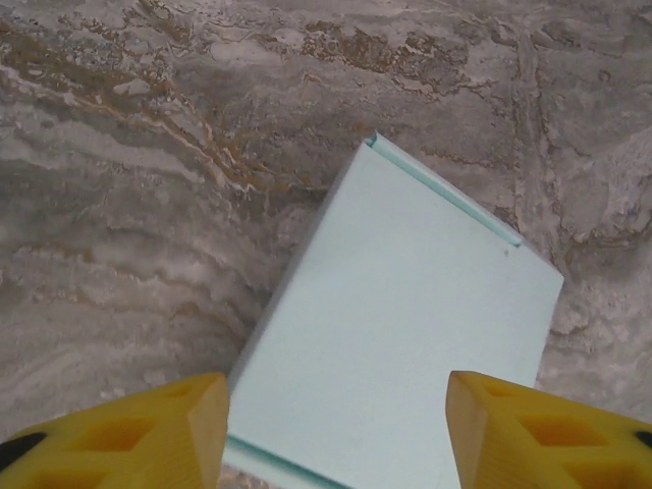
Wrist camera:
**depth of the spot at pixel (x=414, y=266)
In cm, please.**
19.0

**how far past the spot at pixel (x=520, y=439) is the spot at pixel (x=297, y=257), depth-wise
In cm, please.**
12.0

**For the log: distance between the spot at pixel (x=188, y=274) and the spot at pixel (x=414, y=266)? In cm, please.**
10.9

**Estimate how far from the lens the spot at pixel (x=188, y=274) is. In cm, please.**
19.6

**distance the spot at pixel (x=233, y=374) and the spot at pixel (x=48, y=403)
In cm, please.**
8.0

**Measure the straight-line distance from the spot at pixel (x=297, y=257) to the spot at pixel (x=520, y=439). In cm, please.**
13.0

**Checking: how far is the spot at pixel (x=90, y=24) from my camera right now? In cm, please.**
19.8

